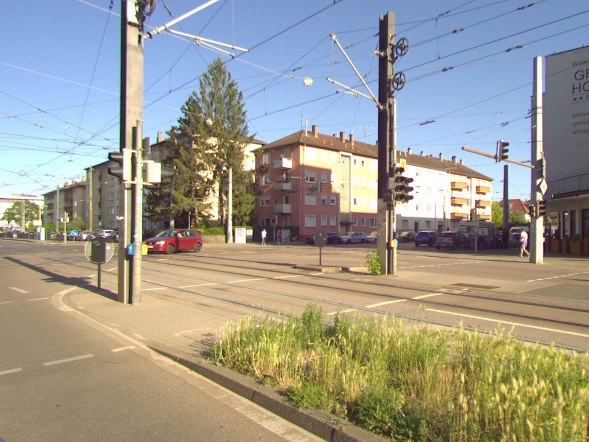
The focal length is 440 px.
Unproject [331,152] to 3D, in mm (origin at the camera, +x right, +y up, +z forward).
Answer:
(5008, 8931, 58133)

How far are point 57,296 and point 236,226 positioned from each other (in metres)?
47.5

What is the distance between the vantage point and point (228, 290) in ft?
35.9

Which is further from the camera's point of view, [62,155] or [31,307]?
[62,155]

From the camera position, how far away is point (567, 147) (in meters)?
33.7

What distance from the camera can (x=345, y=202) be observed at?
198ft

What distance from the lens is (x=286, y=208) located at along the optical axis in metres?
55.1

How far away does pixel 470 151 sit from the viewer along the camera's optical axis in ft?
56.8

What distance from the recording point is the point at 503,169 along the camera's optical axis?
37960 mm

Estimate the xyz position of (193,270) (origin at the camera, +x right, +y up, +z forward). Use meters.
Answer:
(-3.73, -1.78, 16.83)

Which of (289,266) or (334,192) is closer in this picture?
(289,266)

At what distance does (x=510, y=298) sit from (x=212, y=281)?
26.6 ft

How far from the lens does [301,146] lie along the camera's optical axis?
179 feet

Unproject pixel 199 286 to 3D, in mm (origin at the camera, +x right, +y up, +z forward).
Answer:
(-2467, -1674, 11907)

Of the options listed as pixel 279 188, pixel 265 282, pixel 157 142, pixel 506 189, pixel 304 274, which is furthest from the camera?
pixel 157 142

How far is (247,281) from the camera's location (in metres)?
12.8

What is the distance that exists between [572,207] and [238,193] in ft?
111

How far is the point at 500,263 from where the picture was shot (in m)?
21.7

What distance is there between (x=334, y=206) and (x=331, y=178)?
11.6ft

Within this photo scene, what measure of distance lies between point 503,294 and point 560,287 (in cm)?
248

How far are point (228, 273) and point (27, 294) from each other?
20.3 feet

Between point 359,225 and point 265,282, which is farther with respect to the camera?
point 359,225

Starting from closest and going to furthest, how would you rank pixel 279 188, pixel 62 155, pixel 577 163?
pixel 62 155 → pixel 577 163 → pixel 279 188
